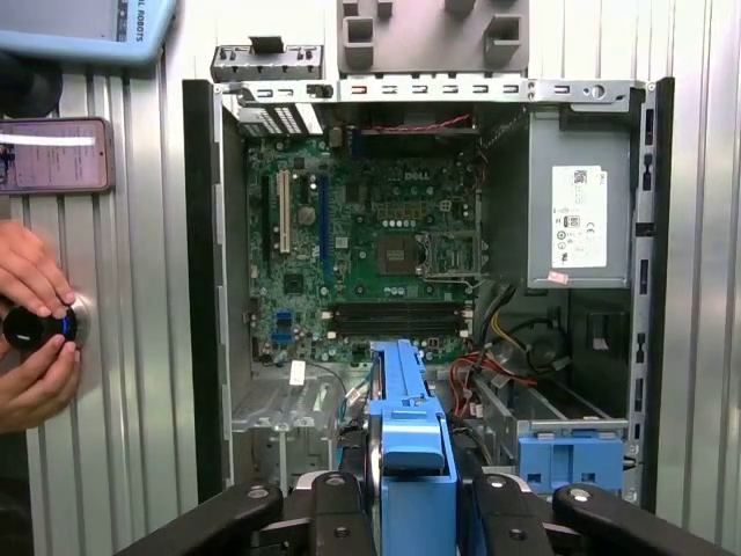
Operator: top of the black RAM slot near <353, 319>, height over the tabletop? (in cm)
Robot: It reaches 2.4 cm.
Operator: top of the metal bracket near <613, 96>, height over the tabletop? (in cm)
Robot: It reaches 17.3 cm.
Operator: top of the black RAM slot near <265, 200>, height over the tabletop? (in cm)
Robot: Its top is 2.4 cm up.
